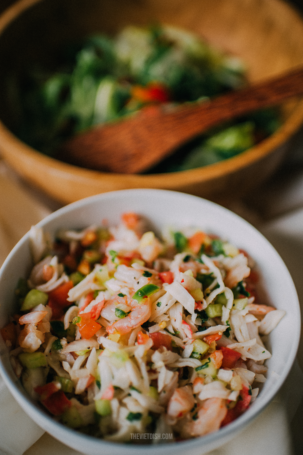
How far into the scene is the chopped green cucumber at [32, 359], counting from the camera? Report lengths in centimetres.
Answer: 24.3 centimetres.
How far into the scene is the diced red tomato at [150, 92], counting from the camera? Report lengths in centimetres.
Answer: 43.0 centimetres.
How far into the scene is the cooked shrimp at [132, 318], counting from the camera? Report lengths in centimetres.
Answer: 24.8 centimetres.
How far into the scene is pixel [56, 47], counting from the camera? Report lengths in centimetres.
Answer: 48.5 centimetres.
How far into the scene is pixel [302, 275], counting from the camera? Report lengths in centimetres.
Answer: 32.6 centimetres.
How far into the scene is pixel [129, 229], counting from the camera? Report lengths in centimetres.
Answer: 30.6 centimetres.
